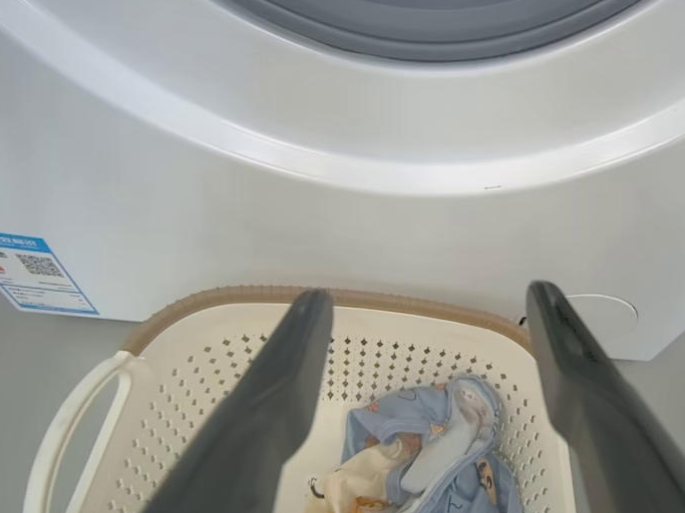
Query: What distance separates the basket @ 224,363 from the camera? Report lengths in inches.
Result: The depth is 14.2 in.
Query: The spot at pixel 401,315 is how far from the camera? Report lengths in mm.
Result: Its depth is about 378 mm.
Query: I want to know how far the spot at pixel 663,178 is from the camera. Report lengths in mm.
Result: Depth: 267 mm.
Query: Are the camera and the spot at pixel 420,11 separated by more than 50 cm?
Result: no
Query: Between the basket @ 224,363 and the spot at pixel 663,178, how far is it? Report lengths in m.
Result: Straight line: 0.310 m.
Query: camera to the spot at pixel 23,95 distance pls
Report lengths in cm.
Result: The spot at pixel 23,95 sits about 29.1 cm away.
